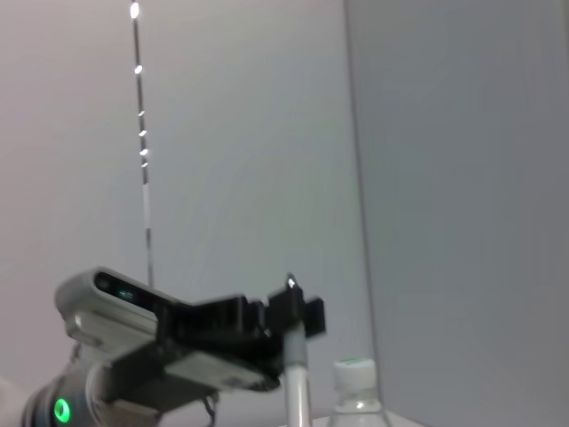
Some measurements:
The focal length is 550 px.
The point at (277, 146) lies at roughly 0.900 meters from the camera.
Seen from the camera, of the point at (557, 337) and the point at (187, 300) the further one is the point at (187, 300).
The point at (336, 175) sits 0.923 meters from the camera.
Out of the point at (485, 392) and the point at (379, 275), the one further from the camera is the point at (379, 275).
